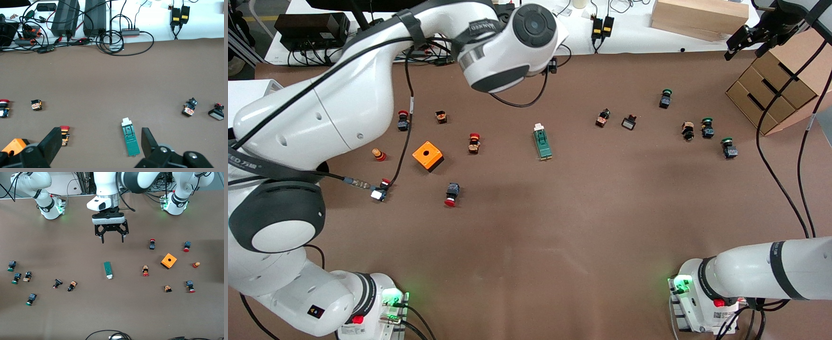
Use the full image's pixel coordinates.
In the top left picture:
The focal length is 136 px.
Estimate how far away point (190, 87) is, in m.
0.605
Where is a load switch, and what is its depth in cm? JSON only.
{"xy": [129, 140], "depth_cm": 50.4}
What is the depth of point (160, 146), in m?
0.112
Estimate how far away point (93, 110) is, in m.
0.594
